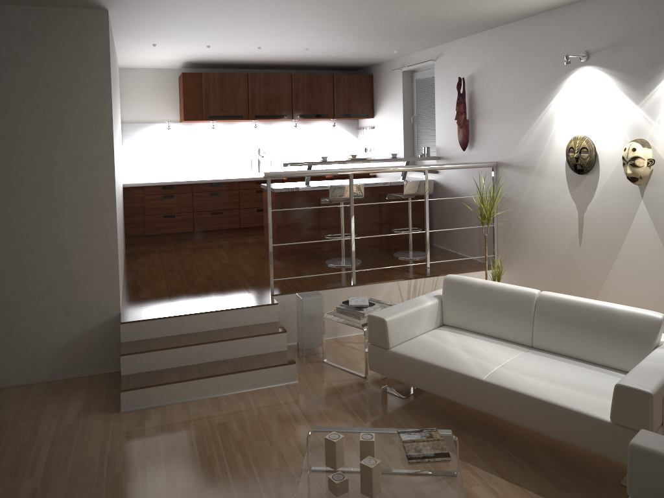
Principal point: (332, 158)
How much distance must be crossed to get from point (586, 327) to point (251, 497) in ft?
7.02

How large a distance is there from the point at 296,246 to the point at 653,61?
3863 mm

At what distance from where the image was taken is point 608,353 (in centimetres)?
333

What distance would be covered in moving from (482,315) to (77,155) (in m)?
3.19

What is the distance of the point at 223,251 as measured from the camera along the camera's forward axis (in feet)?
22.1

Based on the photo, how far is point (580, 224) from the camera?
14.9ft

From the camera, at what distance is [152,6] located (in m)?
4.28

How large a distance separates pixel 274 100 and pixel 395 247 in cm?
267

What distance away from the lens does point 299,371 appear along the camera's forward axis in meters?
4.35

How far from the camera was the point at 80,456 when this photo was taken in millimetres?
3244

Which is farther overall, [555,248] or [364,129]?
[364,129]

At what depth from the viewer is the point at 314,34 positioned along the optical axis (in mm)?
5592

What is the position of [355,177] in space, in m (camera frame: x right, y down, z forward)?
(0.35, 0.28, 8.28)

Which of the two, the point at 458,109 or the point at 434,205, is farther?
the point at 434,205

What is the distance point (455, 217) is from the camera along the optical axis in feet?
20.8

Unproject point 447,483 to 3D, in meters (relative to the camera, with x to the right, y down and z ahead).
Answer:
(0.51, 1.43, 2.50)

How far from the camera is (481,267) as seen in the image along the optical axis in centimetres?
563

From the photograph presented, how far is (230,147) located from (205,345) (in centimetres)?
442

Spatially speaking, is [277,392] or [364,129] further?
[364,129]

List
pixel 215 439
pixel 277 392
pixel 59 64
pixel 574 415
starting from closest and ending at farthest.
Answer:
pixel 574 415, pixel 215 439, pixel 277 392, pixel 59 64

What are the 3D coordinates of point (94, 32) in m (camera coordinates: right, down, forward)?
(-1.81, -0.96, 4.32)

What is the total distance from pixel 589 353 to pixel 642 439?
1.23 meters

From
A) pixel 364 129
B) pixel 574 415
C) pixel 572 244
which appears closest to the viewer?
pixel 574 415
